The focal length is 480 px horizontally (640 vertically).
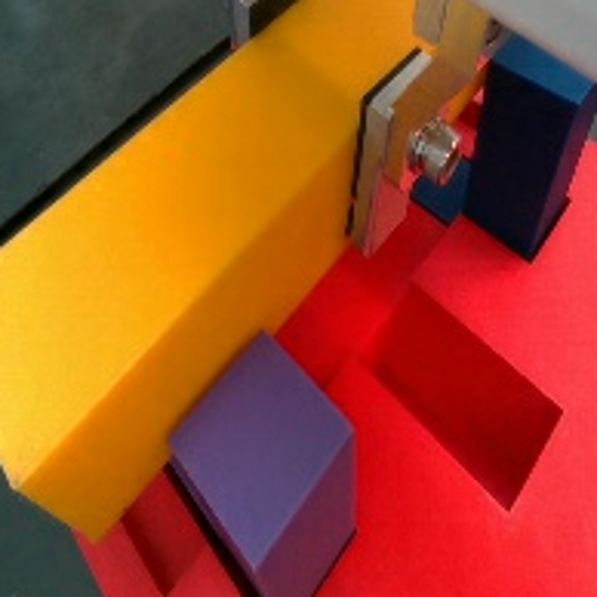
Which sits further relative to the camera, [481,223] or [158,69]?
[158,69]

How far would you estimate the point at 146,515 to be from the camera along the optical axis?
0.17 metres

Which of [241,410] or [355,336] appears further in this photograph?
[355,336]

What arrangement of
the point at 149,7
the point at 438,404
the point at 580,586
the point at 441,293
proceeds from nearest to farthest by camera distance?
the point at 580,586
the point at 441,293
the point at 438,404
the point at 149,7

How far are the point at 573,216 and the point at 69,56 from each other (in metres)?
0.30

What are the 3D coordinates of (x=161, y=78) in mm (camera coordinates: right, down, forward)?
(-98, -118, 336)

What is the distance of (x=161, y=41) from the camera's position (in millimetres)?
335

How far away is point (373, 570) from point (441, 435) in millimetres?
76

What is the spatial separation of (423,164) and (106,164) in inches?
2.78

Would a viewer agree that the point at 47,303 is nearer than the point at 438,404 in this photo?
Yes

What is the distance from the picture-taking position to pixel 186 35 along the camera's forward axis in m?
0.34

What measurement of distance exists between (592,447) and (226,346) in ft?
0.40

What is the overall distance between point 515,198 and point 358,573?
0.11 meters

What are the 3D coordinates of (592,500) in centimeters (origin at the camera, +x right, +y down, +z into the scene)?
(8.8, 4.5, 14.7)

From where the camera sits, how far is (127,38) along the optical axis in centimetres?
32.4

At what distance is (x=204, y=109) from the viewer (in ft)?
0.37

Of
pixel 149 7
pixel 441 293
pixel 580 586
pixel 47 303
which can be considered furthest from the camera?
pixel 149 7

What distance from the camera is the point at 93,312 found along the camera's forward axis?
8.9 cm

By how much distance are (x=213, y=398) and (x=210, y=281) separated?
27mm

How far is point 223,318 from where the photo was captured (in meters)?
0.10

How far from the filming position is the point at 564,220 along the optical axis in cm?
19.4

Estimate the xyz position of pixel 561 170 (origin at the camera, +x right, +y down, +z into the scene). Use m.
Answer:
(0.089, -0.033, 0.163)

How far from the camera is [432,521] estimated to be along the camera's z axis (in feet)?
0.49
